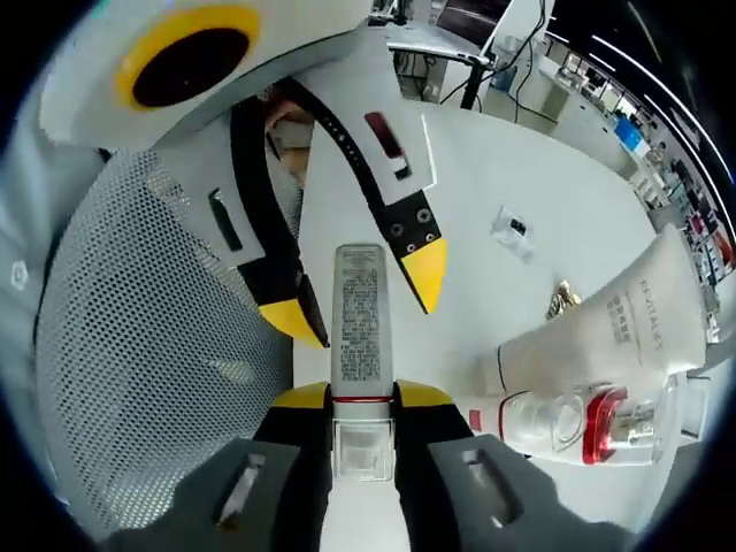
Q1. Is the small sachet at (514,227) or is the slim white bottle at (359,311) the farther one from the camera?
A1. I think the small sachet.

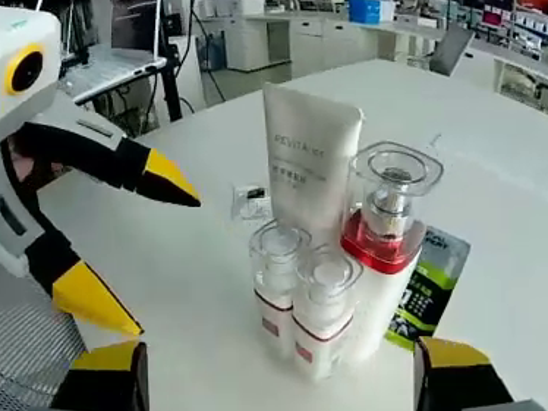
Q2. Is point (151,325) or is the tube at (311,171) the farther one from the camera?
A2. I think point (151,325).

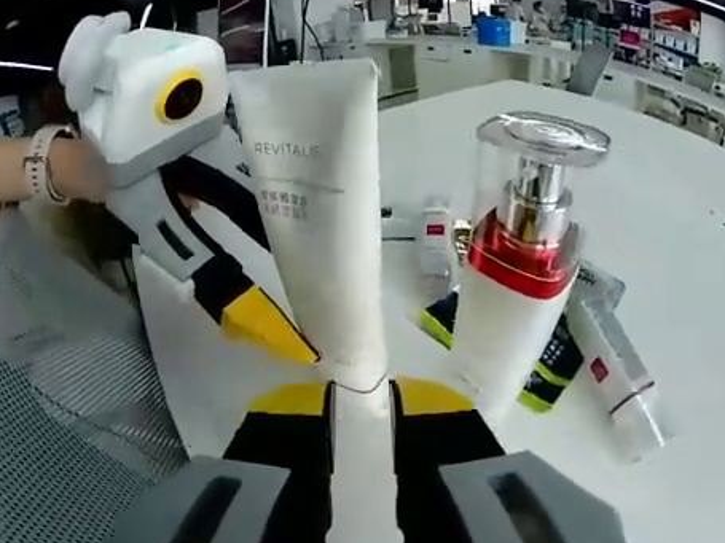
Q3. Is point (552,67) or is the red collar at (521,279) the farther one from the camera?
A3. I think point (552,67).

